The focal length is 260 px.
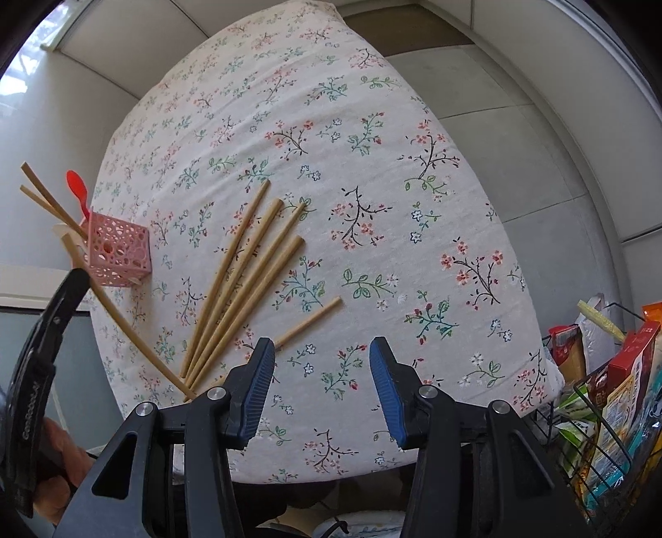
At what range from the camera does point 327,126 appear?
225mm

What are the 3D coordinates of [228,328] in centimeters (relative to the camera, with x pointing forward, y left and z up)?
(24.0, 9.5, -4.9)

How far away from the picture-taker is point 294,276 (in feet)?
0.731

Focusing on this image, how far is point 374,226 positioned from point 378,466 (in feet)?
0.716

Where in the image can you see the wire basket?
(596, 418)

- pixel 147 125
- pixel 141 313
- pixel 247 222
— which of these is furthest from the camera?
pixel 147 125

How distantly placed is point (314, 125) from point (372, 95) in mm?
70

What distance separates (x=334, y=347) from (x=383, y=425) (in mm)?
84

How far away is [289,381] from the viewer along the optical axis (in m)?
0.217

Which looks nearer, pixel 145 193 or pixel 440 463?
pixel 440 463

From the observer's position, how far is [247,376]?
3.48 inches

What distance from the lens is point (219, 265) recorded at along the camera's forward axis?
0.814 ft

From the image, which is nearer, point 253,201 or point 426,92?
point 253,201

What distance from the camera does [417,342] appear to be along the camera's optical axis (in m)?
0.188

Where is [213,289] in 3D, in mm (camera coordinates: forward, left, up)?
(245, 113, -9)

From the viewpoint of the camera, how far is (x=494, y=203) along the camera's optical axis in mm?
452

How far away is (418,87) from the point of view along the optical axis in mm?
516

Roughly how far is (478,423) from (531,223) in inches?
22.89
